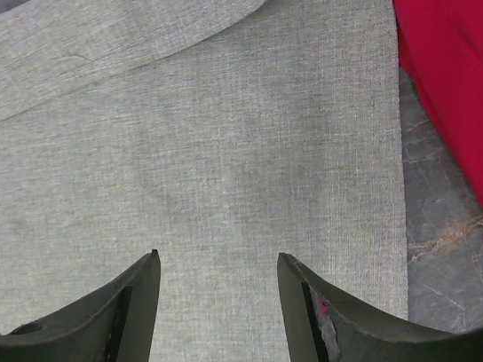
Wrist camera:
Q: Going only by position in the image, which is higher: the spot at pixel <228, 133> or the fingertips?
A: The spot at pixel <228, 133>
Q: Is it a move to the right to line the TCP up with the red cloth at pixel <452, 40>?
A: Yes
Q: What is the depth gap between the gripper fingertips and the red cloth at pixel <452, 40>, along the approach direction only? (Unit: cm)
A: About 7.9 centimetres
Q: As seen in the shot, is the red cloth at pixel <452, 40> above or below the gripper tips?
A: Above
